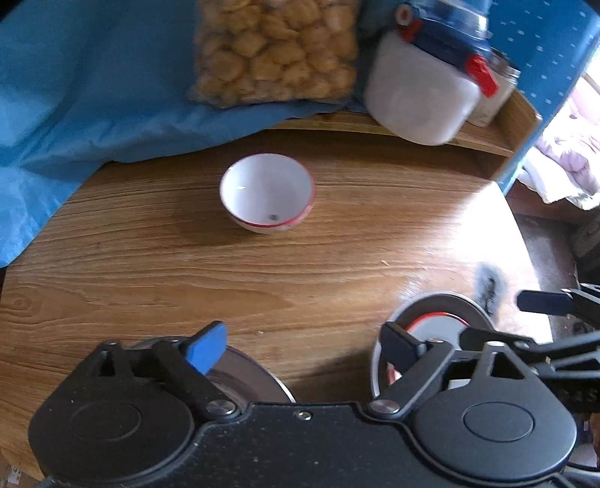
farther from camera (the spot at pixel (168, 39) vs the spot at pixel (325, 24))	the spot at pixel (168, 39)
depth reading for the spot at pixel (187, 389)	66 millimetres
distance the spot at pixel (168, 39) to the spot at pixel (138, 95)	71 millimetres
